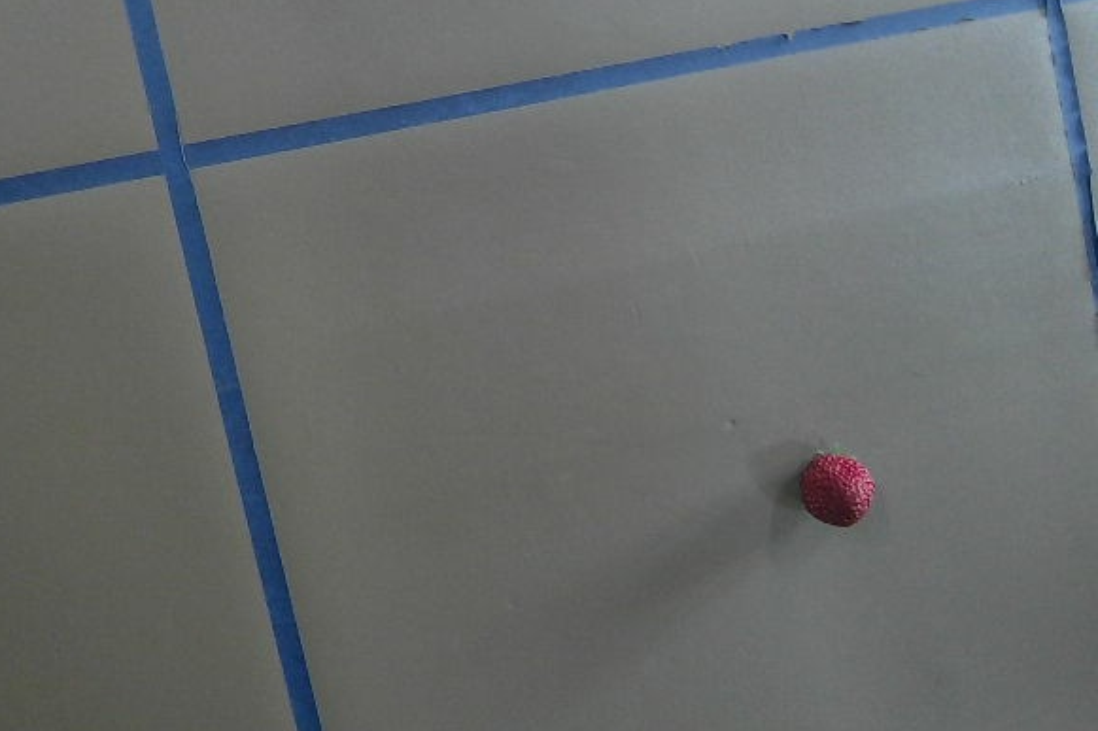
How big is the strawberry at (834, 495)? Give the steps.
Physical size ≈ 3.0 cm
Edges: (827, 524), (844, 456)
Size in the image = √((844 - 827)² + (524 - 456)²) = 70 px
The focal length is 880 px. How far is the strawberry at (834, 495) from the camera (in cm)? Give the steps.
Depth = focal length · physical size / size in the image = 880 · 3.0 / 70 = 37.7 cm
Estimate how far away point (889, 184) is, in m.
0.40
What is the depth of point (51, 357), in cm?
34.2
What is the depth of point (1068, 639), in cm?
41.7
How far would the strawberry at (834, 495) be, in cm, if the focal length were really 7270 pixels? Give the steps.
Depth = focal length · physical size / size in the image = 7270 · 3.0 / 70 = 311.6 cm
